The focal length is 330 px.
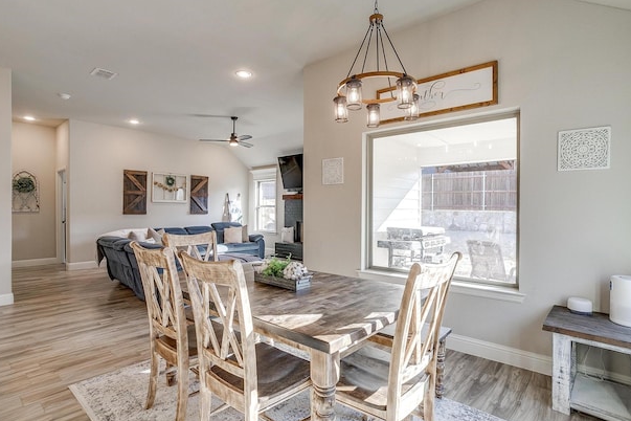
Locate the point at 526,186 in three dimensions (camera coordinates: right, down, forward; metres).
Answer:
(1.66, -0.18, 2.55)

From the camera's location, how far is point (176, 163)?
8116mm

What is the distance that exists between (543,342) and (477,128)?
1.83 meters

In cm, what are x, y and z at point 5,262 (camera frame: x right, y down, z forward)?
(-407, 68, 434)

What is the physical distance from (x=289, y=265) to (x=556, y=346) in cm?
176

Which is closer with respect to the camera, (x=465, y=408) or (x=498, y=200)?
(x=465, y=408)

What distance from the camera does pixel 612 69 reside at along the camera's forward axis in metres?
2.22

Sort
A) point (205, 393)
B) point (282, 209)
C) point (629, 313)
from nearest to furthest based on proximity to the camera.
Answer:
point (205, 393) → point (629, 313) → point (282, 209)

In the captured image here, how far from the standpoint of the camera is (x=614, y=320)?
2.04m

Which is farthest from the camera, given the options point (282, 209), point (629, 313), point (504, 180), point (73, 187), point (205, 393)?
point (282, 209)

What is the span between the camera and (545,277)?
2.47m

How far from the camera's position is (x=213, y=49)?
363 centimetres

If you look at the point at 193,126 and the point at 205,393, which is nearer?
the point at 205,393

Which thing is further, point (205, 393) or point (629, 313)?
point (629, 313)

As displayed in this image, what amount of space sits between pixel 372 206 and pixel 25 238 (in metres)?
7.68

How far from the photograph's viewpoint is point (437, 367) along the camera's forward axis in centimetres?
210

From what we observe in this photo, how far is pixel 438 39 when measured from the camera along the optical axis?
9.79ft

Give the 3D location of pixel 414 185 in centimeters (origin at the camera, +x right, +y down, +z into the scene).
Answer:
(105, -26, 343)

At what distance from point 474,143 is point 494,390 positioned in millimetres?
2013

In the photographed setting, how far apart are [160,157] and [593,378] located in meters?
8.31

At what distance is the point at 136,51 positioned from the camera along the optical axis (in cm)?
371

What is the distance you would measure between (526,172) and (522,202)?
0.79ft

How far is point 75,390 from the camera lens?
2.29 m
